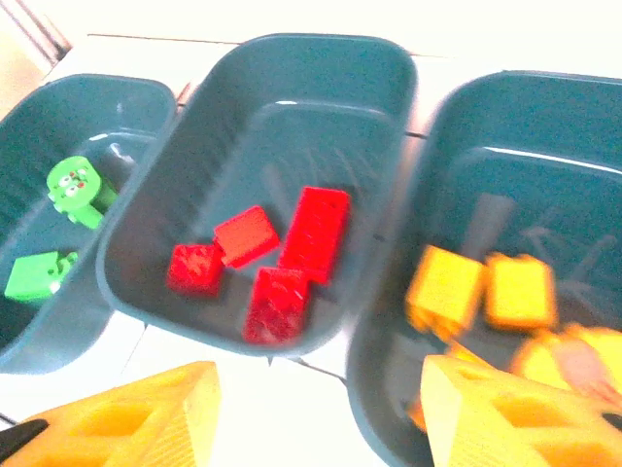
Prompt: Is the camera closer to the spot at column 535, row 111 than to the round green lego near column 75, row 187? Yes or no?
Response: yes

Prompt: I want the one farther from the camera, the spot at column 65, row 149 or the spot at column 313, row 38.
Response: the spot at column 65, row 149

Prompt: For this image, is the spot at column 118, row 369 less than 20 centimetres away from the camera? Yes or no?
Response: no

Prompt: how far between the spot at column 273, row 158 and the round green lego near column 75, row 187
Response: 16.4 centimetres

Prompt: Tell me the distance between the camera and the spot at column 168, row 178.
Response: 27.8 centimetres

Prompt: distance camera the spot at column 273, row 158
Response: 32.5 centimetres

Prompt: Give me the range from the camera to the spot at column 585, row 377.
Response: 18.1 centimetres

